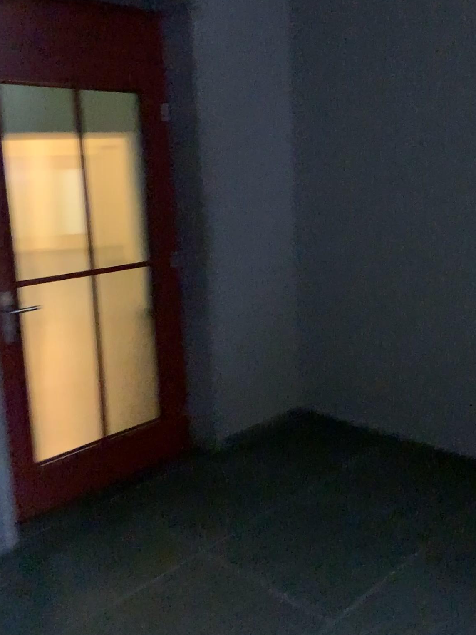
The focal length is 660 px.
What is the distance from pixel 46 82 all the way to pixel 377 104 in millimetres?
1658

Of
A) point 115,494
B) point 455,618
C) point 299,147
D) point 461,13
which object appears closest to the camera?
point 455,618

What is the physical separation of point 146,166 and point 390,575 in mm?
2230

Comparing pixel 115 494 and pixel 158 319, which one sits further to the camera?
pixel 158 319

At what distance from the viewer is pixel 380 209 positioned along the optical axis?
3.52 m

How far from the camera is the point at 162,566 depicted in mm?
2729

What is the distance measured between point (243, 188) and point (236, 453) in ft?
4.89

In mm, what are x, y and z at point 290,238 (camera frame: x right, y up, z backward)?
(316, 481, -4002)

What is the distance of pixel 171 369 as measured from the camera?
3659 mm

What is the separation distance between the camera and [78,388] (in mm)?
3292

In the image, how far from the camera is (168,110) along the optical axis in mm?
3393

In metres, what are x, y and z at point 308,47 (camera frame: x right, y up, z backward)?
(0.40, 1.51, -3.64)

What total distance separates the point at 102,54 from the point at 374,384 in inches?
88.9

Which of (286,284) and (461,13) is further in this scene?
(286,284)

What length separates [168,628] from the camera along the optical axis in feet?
7.76

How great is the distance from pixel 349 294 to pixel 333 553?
59.1 inches

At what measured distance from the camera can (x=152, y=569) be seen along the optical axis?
271 centimetres

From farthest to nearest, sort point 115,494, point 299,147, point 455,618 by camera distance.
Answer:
1. point 299,147
2. point 115,494
3. point 455,618

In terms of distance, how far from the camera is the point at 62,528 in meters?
3.03

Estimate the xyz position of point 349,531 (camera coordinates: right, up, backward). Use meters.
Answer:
(0.48, -0.92, -2.92)

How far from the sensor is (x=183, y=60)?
10.9ft

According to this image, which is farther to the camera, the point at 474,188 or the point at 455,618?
the point at 474,188

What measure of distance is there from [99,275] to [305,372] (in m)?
1.50
